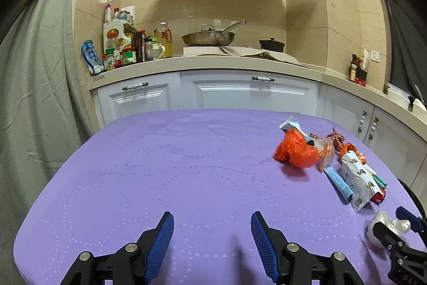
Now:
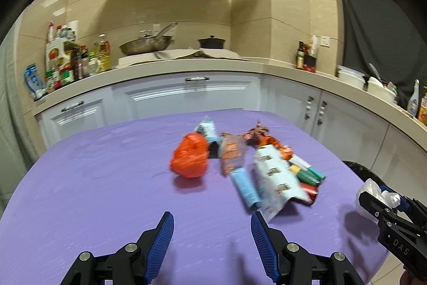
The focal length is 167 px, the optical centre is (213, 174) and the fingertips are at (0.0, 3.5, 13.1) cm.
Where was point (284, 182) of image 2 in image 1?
[370, 181]
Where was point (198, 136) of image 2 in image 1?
[298, 133]
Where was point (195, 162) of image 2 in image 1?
[312, 154]
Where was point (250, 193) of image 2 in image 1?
[346, 186]
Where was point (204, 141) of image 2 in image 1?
[304, 138]
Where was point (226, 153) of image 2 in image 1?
[326, 152]
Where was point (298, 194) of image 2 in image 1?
[379, 191]
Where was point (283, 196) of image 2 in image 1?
[372, 191]
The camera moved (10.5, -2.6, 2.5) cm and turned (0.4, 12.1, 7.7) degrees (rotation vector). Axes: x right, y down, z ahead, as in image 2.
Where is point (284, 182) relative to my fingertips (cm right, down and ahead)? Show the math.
Same point in image 1: (370, 181)
Lens distortion: too large to triangulate
Estimated depth: about 17.5 cm
Right of the camera: about 8.0 cm
Down from the camera: about 0.9 cm
Offset = (right, down, depth) - fingertips = (8.0, 0.9, 17.5) - (0.0, 3.5, 13.1) = (8.0, -2.6, 4.4) cm
Between the fingers? no
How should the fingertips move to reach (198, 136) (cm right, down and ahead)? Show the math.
Same point in image 1: (298, 133)
Lens distortion: too large to triangulate
Estimated depth: about 25.2 cm
Right of the camera: about -2.4 cm
Down from the camera: about -5.9 cm
Offset = (right, down, depth) - fingertips = (-2.4, -5.9, 25.2) - (0.0, 3.5, 13.1) = (-2.4, -9.4, 12.1) cm
Between the fingers? no
